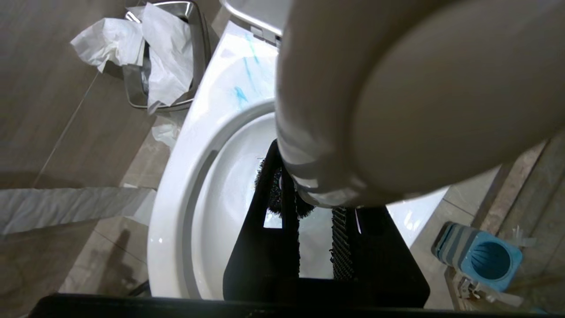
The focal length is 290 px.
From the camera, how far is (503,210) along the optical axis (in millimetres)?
718

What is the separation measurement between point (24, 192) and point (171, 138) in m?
0.416

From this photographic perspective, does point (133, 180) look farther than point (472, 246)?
Yes

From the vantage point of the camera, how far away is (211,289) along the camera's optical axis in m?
0.487

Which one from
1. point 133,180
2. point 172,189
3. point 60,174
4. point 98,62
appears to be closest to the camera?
point 172,189

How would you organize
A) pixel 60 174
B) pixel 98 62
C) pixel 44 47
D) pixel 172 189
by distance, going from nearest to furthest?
pixel 172 189 → pixel 44 47 → pixel 98 62 → pixel 60 174

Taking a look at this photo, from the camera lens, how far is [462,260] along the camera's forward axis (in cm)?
60.9

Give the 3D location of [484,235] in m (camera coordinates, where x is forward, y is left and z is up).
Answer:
(0.607, -0.435, -0.165)

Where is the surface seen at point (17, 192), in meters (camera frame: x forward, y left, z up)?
(0.479, 0.454, -0.057)

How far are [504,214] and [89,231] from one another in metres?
1.187

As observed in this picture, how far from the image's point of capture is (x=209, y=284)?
0.489m

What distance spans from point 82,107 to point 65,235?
415 mm

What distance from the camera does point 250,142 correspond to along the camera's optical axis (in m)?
0.525

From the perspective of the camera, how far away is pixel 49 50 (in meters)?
0.500

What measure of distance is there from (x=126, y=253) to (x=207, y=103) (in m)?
0.686

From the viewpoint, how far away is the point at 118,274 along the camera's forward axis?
86.6 centimetres

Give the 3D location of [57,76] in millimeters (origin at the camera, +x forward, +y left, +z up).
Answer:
(538, 433, 159)

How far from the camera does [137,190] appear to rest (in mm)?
811

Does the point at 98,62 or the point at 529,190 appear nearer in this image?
the point at 98,62

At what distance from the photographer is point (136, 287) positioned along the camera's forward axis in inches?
33.69

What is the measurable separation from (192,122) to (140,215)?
574 millimetres

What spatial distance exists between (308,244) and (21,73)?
0.583m

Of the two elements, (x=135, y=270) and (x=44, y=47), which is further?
(x=135, y=270)
